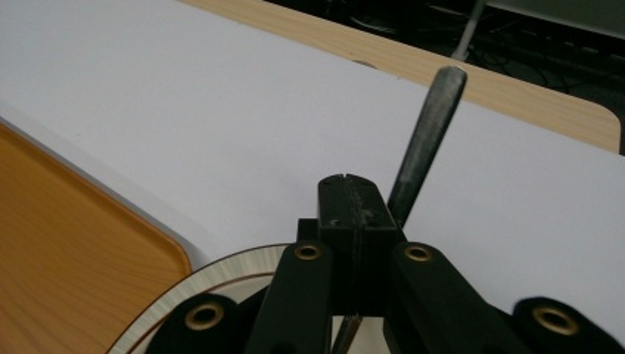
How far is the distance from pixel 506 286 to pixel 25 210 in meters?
0.316

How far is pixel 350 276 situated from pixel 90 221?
20.6cm

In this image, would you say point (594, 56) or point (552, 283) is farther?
point (594, 56)

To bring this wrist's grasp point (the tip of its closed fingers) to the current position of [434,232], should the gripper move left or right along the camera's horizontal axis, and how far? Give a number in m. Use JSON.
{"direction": "right", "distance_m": 0.071}

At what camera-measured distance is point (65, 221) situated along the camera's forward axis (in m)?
0.212

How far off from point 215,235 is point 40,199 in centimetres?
13.0

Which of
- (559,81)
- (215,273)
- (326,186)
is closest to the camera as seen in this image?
(326,186)

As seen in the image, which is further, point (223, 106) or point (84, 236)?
point (223, 106)

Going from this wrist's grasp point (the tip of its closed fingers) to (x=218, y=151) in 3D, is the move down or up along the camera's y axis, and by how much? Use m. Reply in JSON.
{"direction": "up", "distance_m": 0.027}

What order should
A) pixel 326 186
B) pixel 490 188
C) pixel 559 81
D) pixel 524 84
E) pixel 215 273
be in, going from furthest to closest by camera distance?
1. pixel 559 81
2. pixel 524 84
3. pixel 490 188
4. pixel 215 273
5. pixel 326 186

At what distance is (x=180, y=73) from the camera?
0.318m

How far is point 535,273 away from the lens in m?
0.193

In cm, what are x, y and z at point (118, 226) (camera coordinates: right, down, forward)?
(-12.7, 3.3, 21.0)

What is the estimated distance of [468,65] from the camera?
14.21 inches

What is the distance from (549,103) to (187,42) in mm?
386

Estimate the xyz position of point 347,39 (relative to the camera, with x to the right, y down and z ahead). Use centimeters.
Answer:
(4.3, -17.0, 39.5)

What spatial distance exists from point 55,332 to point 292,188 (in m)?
0.158

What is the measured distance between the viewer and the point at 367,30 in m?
1.601

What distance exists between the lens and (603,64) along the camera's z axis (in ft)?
4.979

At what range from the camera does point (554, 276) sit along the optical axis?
19.1 centimetres

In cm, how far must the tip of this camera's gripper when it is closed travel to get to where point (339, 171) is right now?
13.0

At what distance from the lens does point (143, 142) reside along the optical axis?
26.1 cm

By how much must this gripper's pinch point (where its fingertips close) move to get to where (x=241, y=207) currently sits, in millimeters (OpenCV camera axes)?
(-58, 15, 111)

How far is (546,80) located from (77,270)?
181.5 centimetres

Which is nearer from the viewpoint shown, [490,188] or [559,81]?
[490,188]

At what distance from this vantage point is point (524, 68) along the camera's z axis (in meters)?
1.503

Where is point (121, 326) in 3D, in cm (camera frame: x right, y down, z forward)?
(-10.3, 8.1, 17.3)
